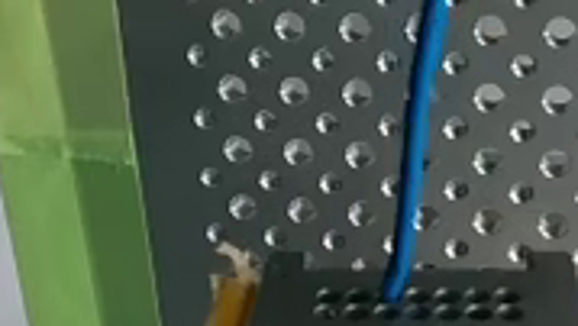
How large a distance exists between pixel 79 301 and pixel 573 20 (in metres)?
0.20

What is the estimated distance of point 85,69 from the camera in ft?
1.04

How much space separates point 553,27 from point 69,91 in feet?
0.51

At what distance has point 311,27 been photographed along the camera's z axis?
11.42 inches

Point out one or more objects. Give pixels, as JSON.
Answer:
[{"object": "blue cable", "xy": [431, 69]}]

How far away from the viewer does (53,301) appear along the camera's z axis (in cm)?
35.6

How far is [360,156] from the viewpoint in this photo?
303mm

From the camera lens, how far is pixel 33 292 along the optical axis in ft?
1.17

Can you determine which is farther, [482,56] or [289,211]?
[289,211]

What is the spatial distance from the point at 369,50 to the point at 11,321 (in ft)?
0.56

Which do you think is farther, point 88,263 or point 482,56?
point 88,263

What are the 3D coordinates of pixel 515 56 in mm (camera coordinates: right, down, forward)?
(65, -31, 275)

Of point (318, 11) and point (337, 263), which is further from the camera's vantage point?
point (337, 263)

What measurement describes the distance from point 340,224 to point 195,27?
0.08 meters

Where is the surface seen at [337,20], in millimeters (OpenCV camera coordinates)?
(14, -42, 287)

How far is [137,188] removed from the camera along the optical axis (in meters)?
0.33

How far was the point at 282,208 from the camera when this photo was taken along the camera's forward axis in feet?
1.03

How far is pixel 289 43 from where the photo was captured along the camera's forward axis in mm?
294
